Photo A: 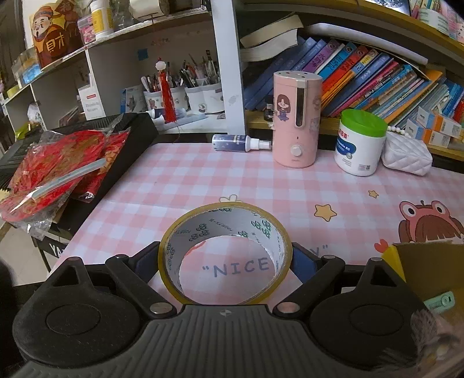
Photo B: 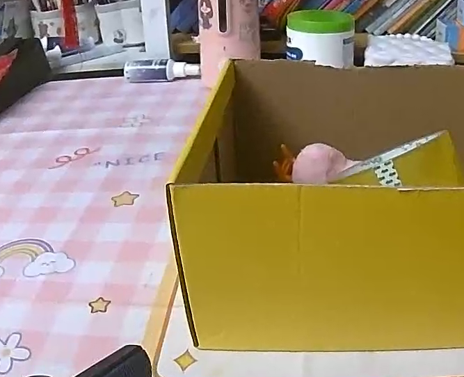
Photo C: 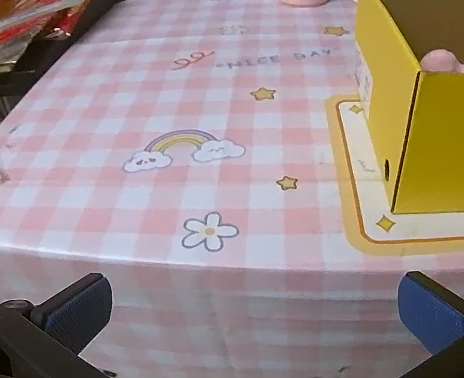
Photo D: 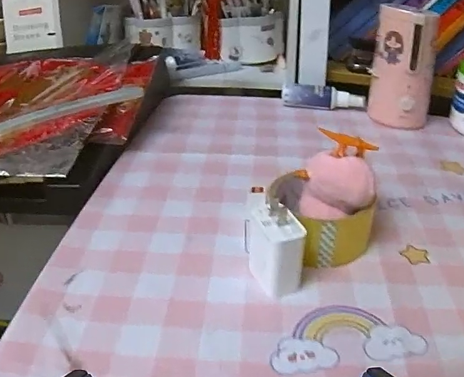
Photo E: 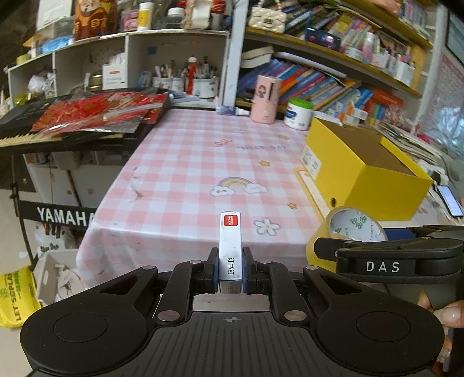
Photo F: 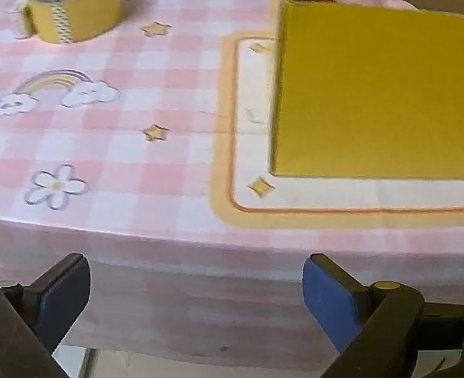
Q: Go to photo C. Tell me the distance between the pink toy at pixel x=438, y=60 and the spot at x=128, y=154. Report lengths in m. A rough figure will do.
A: 0.31 meters
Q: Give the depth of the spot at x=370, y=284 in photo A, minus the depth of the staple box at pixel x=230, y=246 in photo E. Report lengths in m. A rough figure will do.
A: -0.07 meters
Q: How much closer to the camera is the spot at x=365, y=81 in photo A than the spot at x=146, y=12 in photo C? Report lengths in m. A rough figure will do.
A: 0.34 meters
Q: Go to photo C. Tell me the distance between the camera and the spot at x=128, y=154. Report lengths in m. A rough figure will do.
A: 0.41 meters
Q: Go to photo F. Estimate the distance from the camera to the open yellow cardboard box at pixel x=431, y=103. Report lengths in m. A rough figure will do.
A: 0.25 meters
